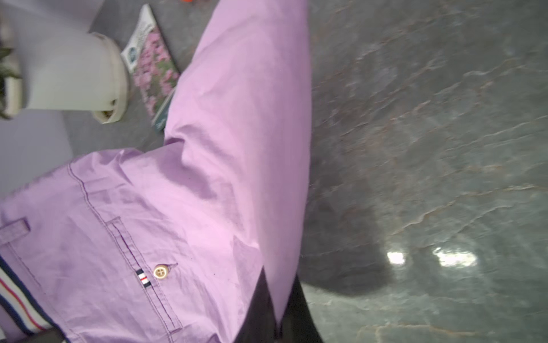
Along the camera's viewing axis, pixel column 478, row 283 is 15 cm out.
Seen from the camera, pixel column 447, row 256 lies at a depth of 16 cm.
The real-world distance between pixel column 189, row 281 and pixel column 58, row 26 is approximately 43 cm.
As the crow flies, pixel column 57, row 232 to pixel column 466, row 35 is 42 cm.
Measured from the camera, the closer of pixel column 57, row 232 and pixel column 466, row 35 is pixel column 466, row 35.
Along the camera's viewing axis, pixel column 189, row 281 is 22 cm out.
